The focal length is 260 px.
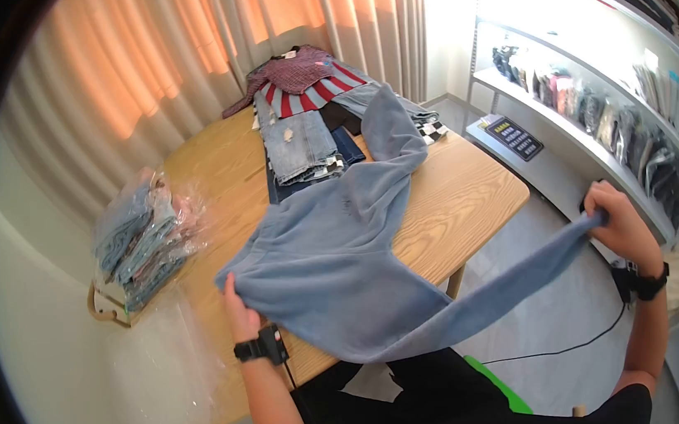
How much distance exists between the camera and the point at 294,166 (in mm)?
673

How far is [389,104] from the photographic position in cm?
69.1

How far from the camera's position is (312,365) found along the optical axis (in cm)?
41.6

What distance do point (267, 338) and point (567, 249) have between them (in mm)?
493

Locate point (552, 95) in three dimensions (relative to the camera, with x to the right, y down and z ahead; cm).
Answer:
(111.4, -68.1, 90.9)

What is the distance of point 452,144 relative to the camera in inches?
25.98

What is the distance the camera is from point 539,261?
0.881 feet

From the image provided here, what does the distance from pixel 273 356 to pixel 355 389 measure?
2.850 feet

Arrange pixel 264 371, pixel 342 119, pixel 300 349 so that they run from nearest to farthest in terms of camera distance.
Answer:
pixel 264 371, pixel 300 349, pixel 342 119

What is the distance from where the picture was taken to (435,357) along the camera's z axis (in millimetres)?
566

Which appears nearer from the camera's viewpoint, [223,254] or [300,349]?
[300,349]

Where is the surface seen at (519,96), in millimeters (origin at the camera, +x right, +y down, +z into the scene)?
(976, -689, 1060)

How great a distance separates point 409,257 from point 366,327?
0.551ft

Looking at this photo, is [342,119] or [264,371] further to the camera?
[342,119]

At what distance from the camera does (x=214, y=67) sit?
3.204 ft

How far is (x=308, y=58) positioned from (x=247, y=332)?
43.11 inches

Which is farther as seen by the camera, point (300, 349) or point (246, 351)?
point (300, 349)

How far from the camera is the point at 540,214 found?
3.877 ft

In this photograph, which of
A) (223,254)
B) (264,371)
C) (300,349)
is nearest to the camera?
(264,371)

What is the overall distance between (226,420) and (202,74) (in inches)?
52.62

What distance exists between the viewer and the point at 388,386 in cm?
86.9

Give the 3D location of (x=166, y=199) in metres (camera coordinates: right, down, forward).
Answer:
(-0.454, -0.044, 0.553)

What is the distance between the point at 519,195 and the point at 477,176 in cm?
12.2
